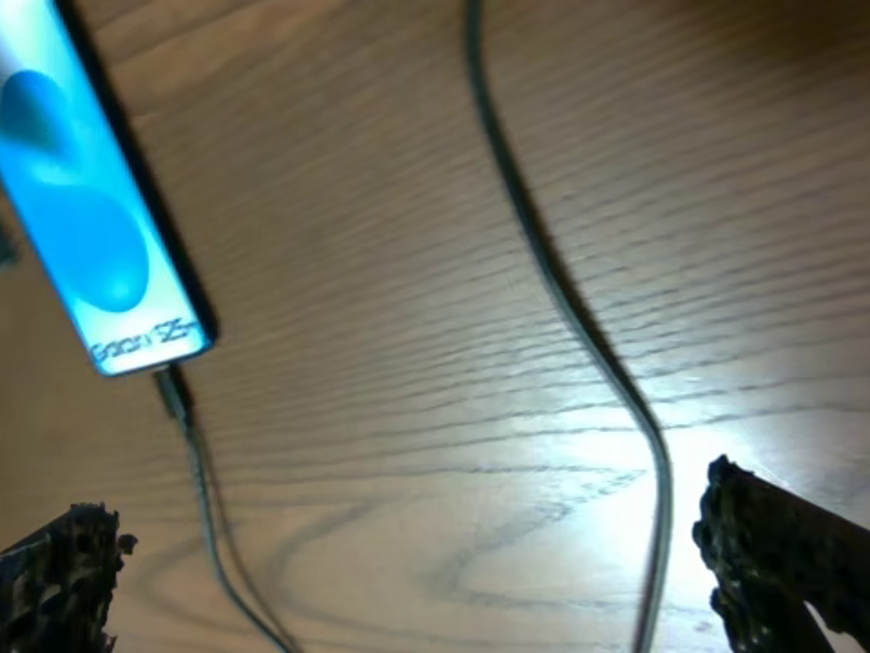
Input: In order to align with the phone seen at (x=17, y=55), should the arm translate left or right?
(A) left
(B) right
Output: (A)
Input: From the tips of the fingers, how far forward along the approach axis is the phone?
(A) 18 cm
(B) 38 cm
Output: (A)
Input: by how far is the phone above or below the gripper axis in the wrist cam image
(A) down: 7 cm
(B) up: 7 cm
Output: (B)
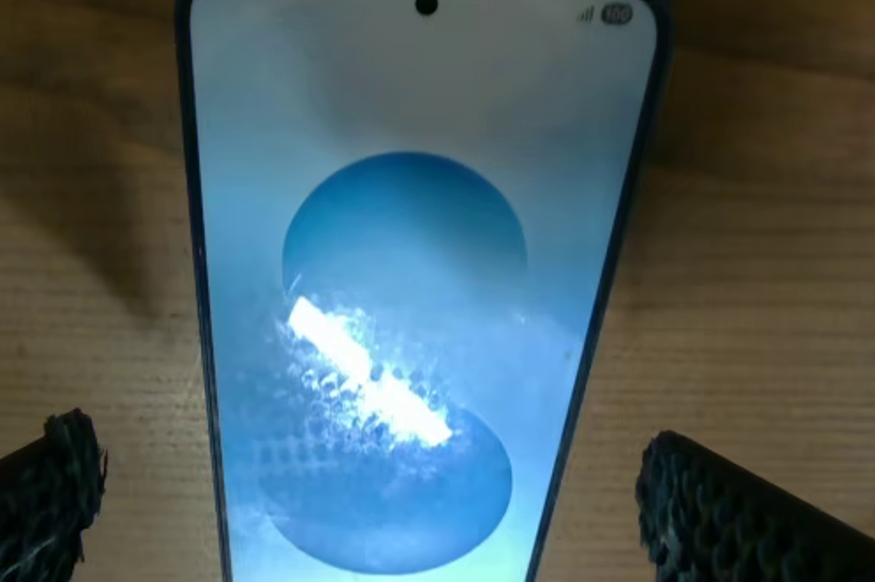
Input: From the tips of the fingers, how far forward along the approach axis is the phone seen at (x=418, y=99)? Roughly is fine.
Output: 2 cm.
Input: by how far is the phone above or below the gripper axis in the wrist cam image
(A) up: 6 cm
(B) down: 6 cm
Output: (A)
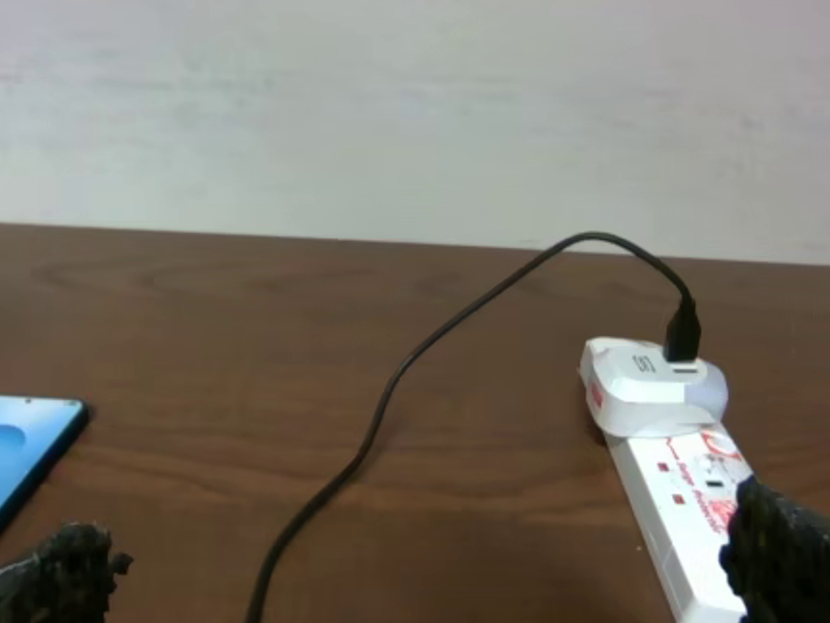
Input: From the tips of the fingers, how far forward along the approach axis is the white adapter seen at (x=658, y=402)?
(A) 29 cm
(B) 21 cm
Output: (B)
